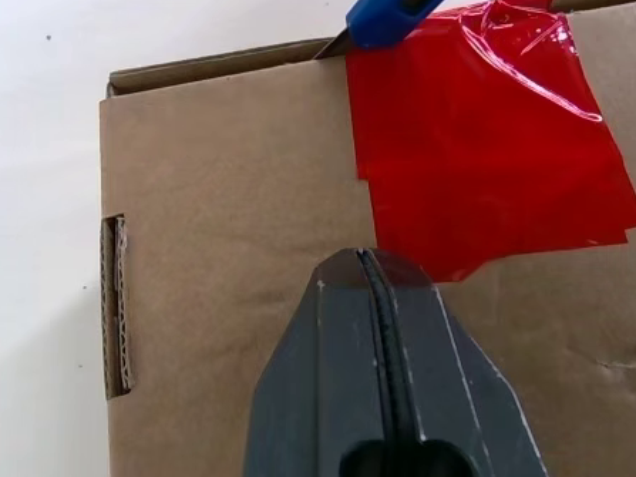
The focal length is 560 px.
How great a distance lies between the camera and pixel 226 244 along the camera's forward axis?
0.107 m

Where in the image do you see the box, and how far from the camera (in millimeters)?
[224, 195], 111 millimeters

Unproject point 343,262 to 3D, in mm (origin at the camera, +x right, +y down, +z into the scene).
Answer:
(4, 4, 89)

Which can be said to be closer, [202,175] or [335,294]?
[335,294]

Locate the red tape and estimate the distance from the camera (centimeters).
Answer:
(488, 130), 10.9 centimeters

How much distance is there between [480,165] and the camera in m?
0.107

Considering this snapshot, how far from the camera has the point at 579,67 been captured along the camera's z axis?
11.4cm

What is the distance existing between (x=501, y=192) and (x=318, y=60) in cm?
4.9

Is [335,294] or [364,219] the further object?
[364,219]

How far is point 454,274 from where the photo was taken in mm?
103

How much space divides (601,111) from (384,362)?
0.255 ft

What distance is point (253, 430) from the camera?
0.062 m

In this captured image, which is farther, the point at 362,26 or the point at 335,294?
the point at 362,26

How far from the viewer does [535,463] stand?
0.191ft

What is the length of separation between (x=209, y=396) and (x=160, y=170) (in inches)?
1.85

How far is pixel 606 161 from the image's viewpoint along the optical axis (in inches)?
4.19

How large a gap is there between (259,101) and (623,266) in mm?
77

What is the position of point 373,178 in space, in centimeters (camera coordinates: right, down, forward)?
(1.1, -1.2, 11.0)

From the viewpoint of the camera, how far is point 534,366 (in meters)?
0.095
